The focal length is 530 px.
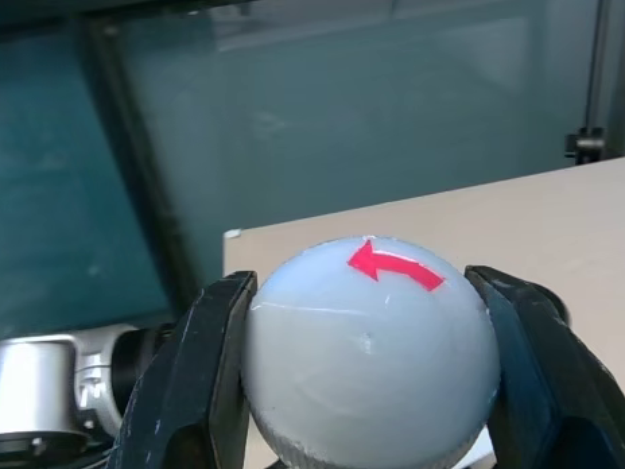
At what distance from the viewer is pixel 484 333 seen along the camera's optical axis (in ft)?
0.335

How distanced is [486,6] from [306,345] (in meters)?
1.129

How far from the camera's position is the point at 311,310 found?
0.329ft

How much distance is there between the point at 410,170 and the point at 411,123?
111mm

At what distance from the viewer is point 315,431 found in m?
0.089

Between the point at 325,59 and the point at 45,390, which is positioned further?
the point at 325,59

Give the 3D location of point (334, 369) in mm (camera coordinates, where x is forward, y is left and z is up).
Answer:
(92, -4, -24)

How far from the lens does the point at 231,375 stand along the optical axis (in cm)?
9.2

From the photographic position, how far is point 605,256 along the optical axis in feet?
1.906

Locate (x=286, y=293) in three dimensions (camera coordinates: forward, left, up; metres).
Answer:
(0.106, 0.005, -0.012)

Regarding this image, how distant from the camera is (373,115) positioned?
114.5 centimetres

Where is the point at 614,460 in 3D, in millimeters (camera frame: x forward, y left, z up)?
(69, -40, -30)

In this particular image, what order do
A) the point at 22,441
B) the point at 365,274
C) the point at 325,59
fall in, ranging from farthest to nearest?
the point at 325,59
the point at 22,441
the point at 365,274

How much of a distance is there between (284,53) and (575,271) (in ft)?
2.348

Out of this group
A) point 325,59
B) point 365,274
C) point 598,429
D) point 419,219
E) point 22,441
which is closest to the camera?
point 598,429

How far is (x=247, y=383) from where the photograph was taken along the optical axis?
0.322 feet

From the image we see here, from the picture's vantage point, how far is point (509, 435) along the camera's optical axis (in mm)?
92

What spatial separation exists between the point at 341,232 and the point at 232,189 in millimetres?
534

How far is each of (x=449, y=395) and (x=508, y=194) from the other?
2.291ft

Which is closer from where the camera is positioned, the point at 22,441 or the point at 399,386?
the point at 399,386

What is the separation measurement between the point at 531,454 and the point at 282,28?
3.440 ft

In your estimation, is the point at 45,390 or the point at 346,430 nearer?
the point at 346,430

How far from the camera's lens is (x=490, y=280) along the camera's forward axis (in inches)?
4.42
